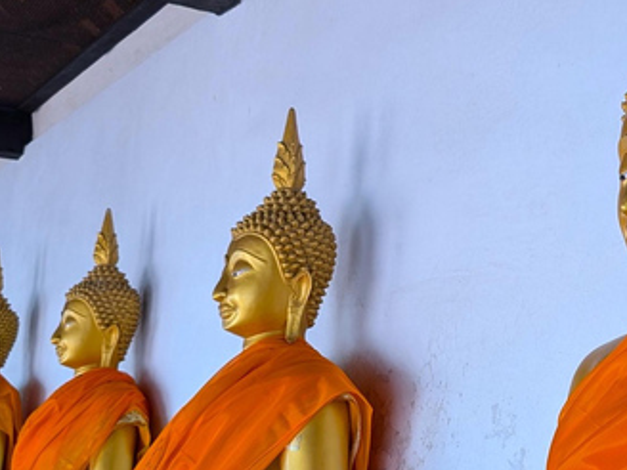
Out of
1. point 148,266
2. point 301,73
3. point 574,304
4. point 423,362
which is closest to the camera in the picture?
point 574,304

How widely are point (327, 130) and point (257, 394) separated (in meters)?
0.77

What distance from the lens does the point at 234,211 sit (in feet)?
9.96

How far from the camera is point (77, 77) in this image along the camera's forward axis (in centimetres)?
448

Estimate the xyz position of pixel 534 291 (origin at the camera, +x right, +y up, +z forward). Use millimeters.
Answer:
(377, -96, 1941)

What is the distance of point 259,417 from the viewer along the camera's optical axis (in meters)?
2.15

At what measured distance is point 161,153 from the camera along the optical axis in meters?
3.60

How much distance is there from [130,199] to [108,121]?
0.45m

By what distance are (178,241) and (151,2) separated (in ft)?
2.81

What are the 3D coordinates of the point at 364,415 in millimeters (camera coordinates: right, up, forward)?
(98, -351, 2213)

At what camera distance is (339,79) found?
2691 mm

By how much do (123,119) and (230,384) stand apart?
6.18 ft

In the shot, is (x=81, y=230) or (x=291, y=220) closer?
(x=291, y=220)

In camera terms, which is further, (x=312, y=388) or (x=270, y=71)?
(x=270, y=71)

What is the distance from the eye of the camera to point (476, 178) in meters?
2.15

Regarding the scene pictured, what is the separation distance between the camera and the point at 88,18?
3.95 m

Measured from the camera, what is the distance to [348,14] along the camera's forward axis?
2700 millimetres

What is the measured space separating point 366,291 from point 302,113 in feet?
1.81

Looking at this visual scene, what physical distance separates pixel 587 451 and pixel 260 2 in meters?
2.12

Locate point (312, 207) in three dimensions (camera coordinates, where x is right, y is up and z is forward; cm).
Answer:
(0, 6, 243)

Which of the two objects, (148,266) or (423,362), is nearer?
(423,362)

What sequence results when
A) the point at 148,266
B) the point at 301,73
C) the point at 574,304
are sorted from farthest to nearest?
the point at 148,266 > the point at 301,73 > the point at 574,304

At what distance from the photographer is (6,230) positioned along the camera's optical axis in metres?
5.21
